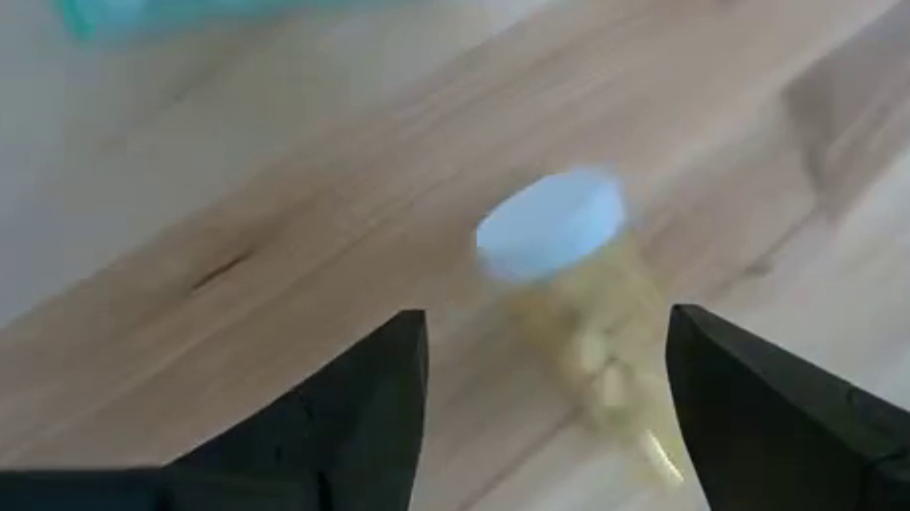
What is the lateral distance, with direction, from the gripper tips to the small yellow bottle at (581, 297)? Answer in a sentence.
The lateral offset of the small yellow bottle at (581, 297) from the gripper fingertips is 1.0 cm right.
